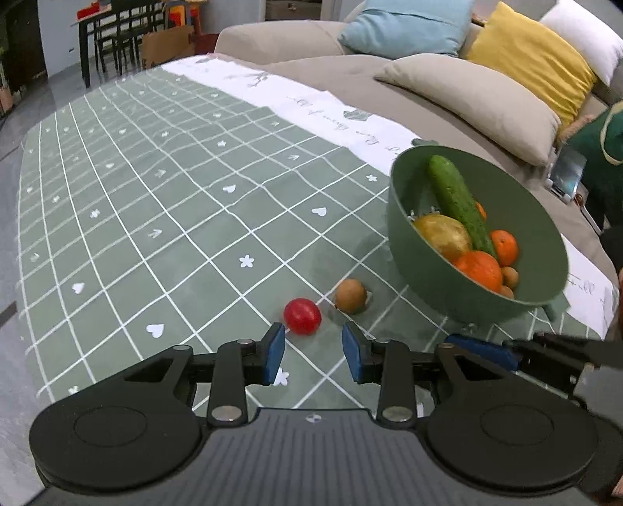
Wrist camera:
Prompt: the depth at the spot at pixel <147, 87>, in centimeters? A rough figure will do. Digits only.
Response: 52

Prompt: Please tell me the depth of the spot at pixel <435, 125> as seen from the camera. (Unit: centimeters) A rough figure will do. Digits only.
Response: 49

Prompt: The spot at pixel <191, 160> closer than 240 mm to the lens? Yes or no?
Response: no

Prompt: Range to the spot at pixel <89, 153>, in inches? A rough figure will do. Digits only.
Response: 14

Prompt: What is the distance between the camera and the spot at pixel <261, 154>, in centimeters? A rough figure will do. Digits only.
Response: 36

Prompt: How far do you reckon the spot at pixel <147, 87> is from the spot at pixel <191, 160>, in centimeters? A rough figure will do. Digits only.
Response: 41

